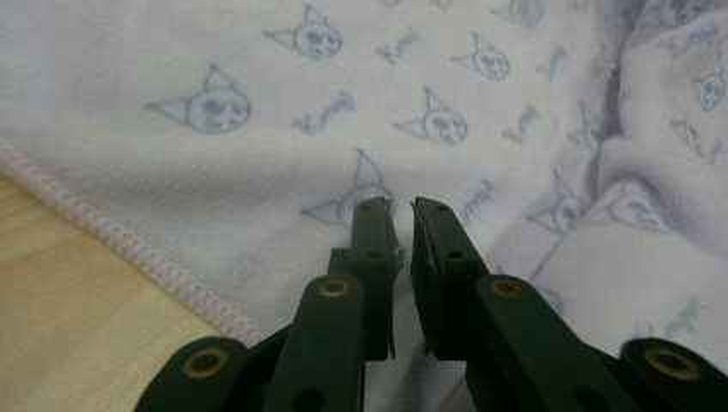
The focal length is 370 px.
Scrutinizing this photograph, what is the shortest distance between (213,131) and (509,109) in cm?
14.3

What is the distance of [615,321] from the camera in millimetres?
126

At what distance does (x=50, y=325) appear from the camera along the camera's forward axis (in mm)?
89

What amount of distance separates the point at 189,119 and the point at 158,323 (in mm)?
59

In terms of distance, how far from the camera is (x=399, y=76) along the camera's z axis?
0.568ft

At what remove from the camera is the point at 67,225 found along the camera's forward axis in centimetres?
8.2

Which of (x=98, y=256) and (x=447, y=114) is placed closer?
(x=98, y=256)

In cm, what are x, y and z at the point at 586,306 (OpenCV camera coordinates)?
(7.8, 3.5, 13.0)

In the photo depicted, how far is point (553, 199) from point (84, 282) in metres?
0.175

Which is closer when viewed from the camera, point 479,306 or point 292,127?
point 479,306

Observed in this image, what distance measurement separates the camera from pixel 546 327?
60 mm

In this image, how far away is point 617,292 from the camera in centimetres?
13.5

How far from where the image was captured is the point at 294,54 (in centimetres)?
15.3

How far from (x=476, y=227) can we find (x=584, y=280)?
45mm

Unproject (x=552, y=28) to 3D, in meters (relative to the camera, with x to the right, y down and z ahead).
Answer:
(0.114, -0.109, 0.226)

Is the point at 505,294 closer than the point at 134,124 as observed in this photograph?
Yes

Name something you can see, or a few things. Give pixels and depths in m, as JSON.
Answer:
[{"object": "cloth", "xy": [258, 103], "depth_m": 0.127}]

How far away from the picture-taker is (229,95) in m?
0.122
